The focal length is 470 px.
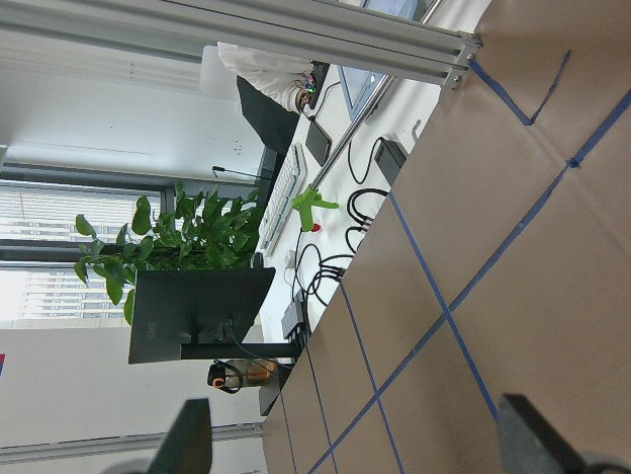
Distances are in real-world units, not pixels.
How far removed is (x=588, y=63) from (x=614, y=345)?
26.3 centimetres

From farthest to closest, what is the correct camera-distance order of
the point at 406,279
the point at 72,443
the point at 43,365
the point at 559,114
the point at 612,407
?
the point at 43,365 > the point at 72,443 > the point at 406,279 > the point at 559,114 > the point at 612,407

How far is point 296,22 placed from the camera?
1.656 feet

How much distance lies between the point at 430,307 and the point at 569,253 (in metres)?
0.237

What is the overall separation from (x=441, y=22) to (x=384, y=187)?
31.2cm

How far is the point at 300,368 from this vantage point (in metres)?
1.129

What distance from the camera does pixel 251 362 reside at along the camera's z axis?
1.421 m

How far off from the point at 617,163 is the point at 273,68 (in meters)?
1.431

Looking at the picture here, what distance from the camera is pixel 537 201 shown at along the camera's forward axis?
1.625ft

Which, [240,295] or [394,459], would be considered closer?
[394,459]

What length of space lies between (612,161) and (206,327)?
1.051 metres

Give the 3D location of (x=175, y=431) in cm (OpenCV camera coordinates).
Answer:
(-3.7, 5.1, 12.4)

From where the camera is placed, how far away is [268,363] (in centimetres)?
139.6

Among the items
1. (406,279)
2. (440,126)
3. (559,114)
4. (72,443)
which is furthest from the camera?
(72,443)

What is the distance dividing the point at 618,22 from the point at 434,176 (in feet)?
0.944

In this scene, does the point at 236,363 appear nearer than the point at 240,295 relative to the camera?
No

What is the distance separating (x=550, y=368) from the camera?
0.472m

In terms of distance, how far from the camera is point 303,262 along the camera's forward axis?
1332mm

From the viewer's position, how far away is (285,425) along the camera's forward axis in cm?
121.4

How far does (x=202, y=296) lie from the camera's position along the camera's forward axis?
113.6 centimetres

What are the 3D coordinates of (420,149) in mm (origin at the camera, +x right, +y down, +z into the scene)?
(155, -130, 698)

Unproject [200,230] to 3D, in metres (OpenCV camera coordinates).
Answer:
(-0.758, -0.043, 3.110)

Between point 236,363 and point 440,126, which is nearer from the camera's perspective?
point 440,126
